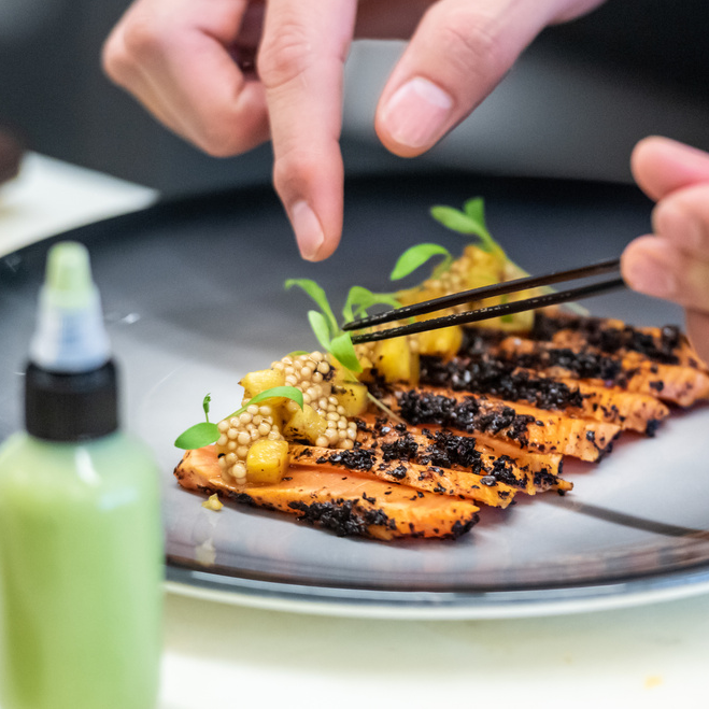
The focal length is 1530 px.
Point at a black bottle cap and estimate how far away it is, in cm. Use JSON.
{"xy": [70, 403], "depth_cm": 31.7}
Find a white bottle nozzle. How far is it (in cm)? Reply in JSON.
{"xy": [69, 314], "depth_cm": 31.2}
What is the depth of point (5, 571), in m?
0.328
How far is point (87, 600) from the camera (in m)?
0.325
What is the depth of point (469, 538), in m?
0.452
